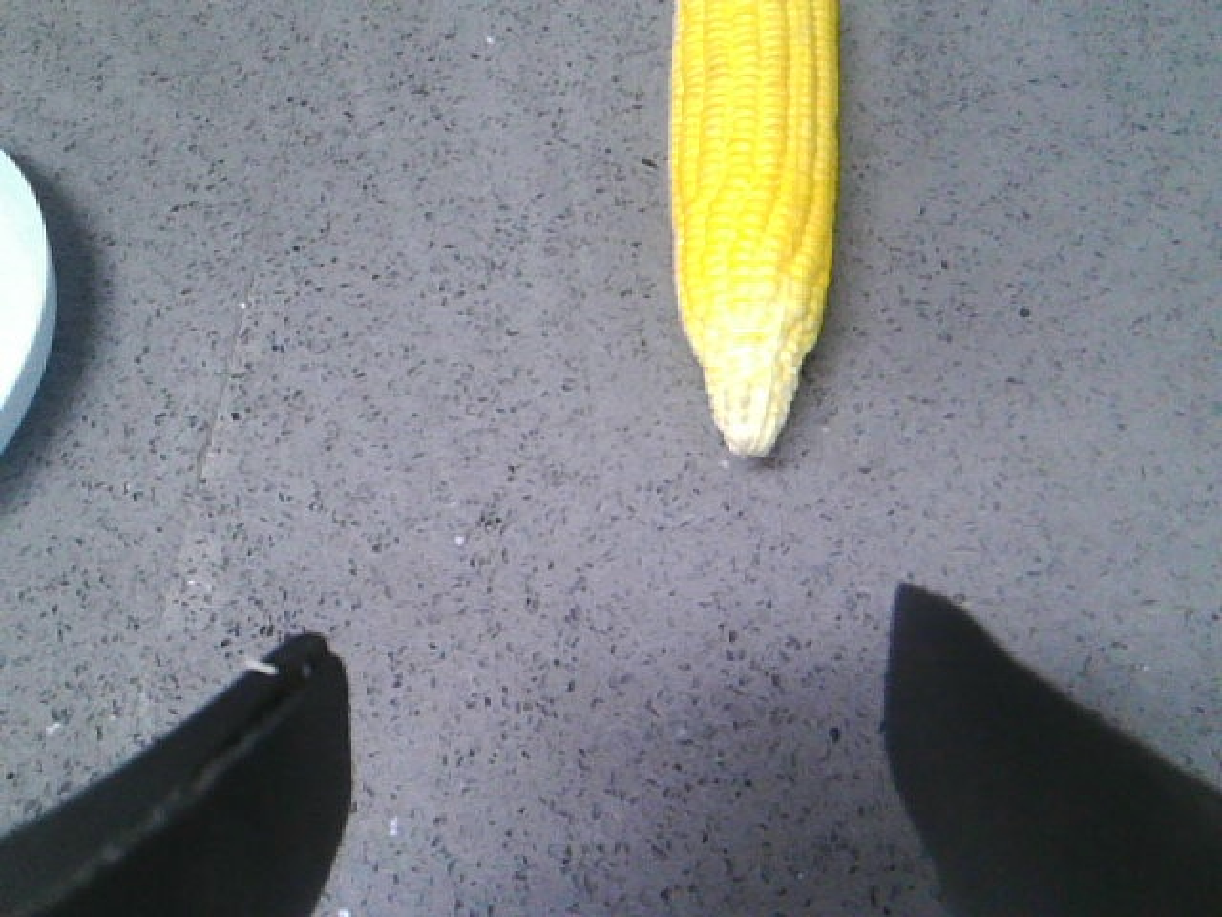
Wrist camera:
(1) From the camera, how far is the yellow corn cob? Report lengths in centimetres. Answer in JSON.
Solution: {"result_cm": 25.8}
